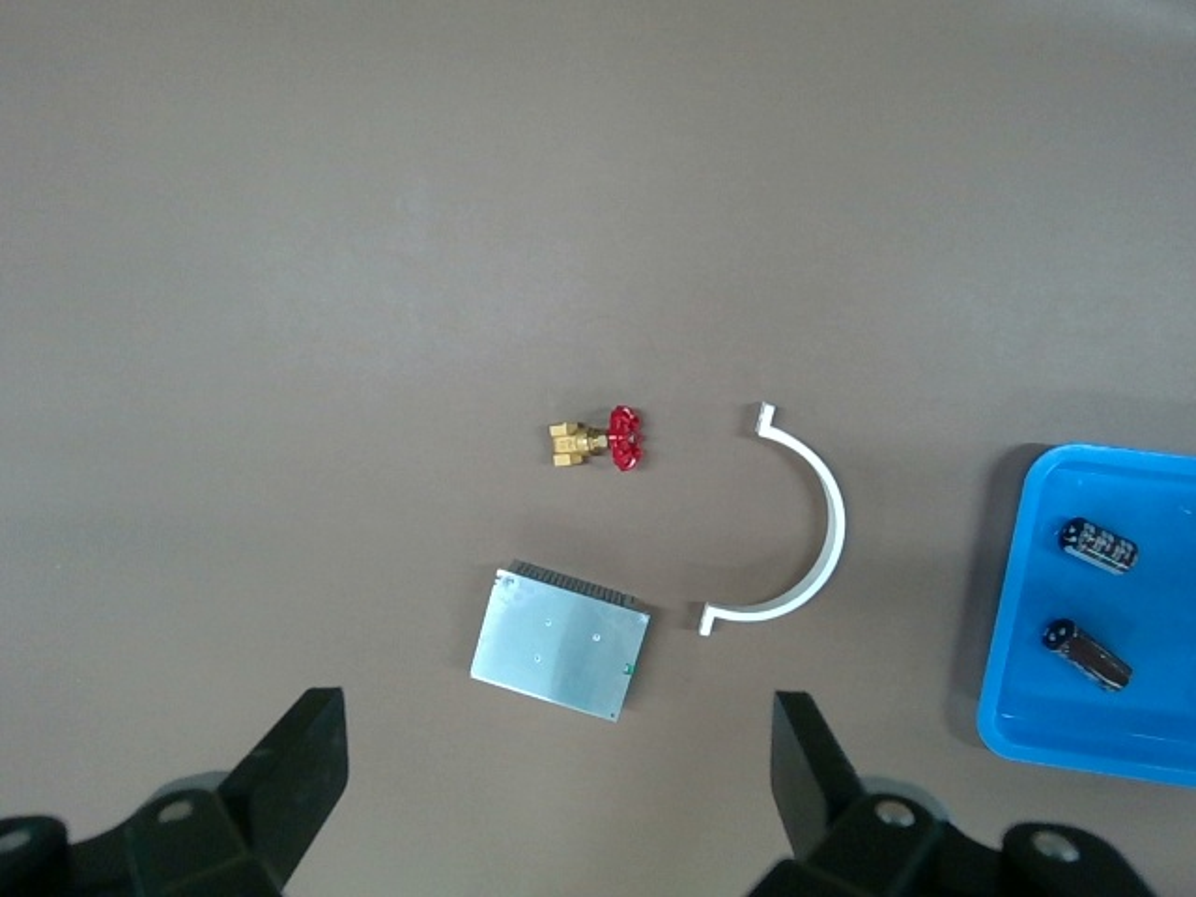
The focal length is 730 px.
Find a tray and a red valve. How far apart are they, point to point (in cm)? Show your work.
Tray: pixel (1043, 714), depth ~ 60.7 cm
Red valve: pixel (625, 438), depth ~ 56.4 cm
Difference across the image ~ 42.5 cm
Depth difference = 60.7 - 56.4 = 4.3 cm
Total distance = sqrt(difference across the image**2 + depth difference**2) = sqrt(42.5**2 + 4.3**2) = 42.7 cm
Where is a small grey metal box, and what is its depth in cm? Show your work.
Location: (563, 636)
Opposite edges: (487, 616), (635, 662)
Size in pixels = sqrt((635 - 487)**2 + (662 - 616)**2) = 155 px
Physical size ~ 12.7 cm
Distance = focal length * physical size / size in pixels = 730 * 12.7 / 155 = 59.8 cm
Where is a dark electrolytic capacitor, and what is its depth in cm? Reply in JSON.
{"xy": [1066, 636], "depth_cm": 57.5}
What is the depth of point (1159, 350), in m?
0.566
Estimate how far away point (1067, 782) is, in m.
0.615
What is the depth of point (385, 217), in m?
0.600
